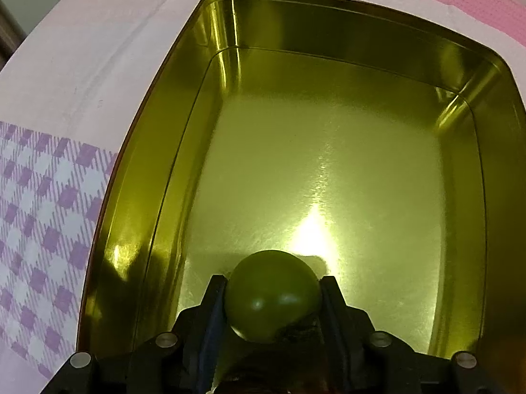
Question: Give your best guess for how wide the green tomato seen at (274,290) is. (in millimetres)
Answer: 37

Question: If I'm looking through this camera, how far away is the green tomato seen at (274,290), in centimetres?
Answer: 9.9

